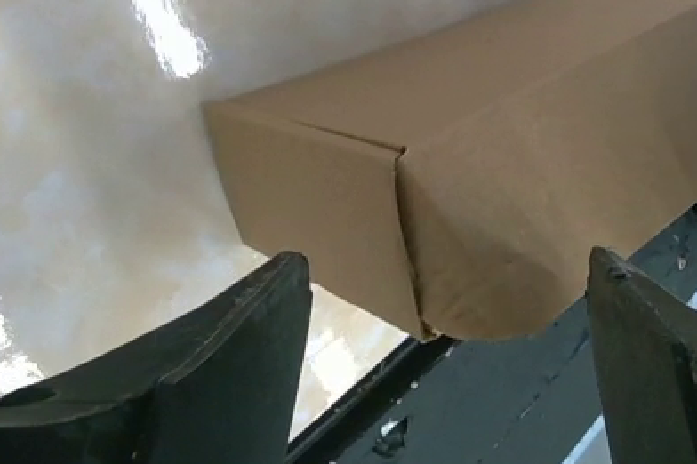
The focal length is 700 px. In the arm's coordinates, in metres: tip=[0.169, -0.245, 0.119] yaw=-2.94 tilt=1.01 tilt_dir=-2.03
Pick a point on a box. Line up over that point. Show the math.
Box: pixel (445, 169)
Going straight down, the gripper lands at: (385, 251)
Offset right in the image ≈ 0.008 m
Offset up in the image ≈ 0.020 m
Image right, in the arm's axes = (cos(yaw), sin(yaw)) = (cos(-2.94), sin(-2.94)) = (-0.980, -0.200)
Image up, in the arm's axes = (-sin(yaw), cos(yaw)) = (0.200, -0.980)
Move = offset right × image right + offset up × image up = 0.008 × (-0.980, -0.200) + 0.020 × (0.200, -0.980) = (-0.004, -0.021) m
Target = tip + move = (0.169, -0.245) + (-0.004, -0.021) = (0.165, -0.266) m
Length of the move = √((-0.004)² + (-0.021)²) = 0.021 m
Lined up before moving (within 0.02 m)? 0.021 ≥ 0.02, so no
